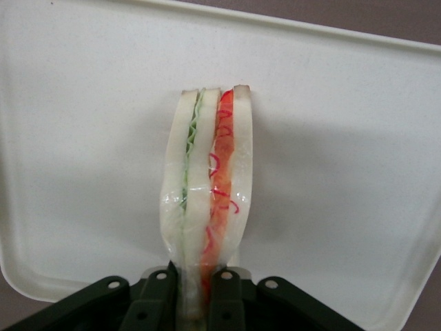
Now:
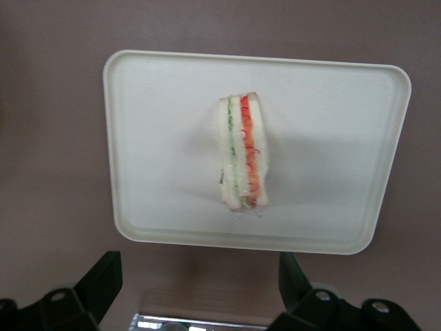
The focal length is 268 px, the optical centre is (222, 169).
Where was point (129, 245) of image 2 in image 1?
[30, 299]
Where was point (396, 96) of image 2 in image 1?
out of view
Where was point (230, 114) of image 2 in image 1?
[195, 121]
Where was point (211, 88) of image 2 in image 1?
[168, 69]
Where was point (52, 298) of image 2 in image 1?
on the gripper
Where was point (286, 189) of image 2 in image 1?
[279, 246]
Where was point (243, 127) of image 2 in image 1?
[215, 150]
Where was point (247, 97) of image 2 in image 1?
[231, 93]
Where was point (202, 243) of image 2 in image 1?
hidden
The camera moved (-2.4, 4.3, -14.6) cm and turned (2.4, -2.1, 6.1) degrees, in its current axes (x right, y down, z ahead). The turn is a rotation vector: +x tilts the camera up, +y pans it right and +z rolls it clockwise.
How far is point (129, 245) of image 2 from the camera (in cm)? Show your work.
Match in image 1: (30, 299)
Lens distortion: small
With the camera's turn undone = (30, 299) rotated by (-2.4, 2.1, -6.1) degrees = (56, 329)
Shift in y = 329 - 245 = 84 px
Pixels from centre = 329 - 169 = 160 px
Depth = (focal length · move down - pixels from centre · move ahead) / shift = (268 · 4.3 - 160 · (-14.6)) / 84 = (1152.4 - (-2336)) / 84 = 3488.4 / 84 = 41.5 cm
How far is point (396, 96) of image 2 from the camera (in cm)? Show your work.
Match in image 1: out of view, so can't triangulate
Estimated depth ≈ 33.2 cm
